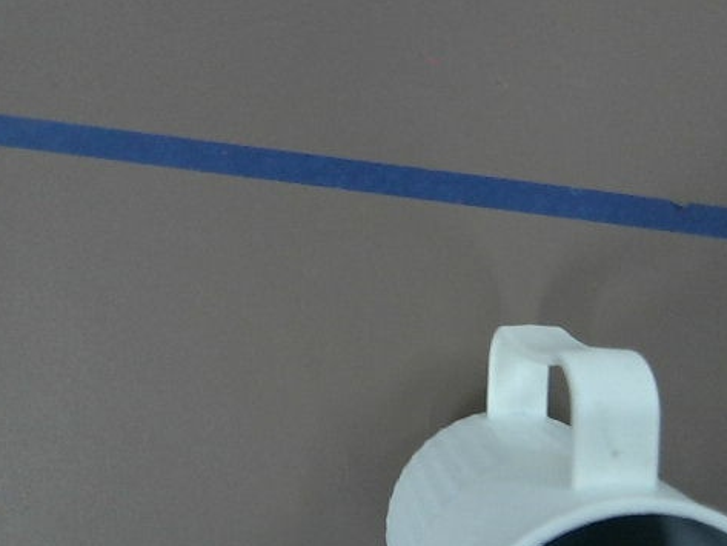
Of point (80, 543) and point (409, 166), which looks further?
point (80, 543)

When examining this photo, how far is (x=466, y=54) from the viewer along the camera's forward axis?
0.734 feet

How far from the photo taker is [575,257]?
22.9cm

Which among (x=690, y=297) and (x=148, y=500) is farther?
(x=148, y=500)

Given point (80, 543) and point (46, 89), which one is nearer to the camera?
point (46, 89)

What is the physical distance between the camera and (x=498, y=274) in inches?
9.11

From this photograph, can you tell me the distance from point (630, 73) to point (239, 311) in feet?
0.478

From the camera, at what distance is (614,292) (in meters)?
0.230

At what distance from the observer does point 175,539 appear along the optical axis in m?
0.251

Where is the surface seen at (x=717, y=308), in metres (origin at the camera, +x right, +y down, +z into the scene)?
(0.114, 0.011, 0.228)

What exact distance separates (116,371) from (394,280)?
0.100m

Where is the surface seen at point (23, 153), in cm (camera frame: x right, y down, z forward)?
(-11.1, -3.9, 23.7)

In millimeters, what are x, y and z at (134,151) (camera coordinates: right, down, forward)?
(-74, -39, 235)

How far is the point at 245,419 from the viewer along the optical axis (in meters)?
0.244

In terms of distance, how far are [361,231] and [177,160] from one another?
2.52 inches

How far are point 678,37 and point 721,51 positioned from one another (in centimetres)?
1.4

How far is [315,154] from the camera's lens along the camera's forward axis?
0.757 feet

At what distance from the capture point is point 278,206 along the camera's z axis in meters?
0.234

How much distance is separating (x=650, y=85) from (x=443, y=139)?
0.065 metres

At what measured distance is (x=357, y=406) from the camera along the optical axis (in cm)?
24.1
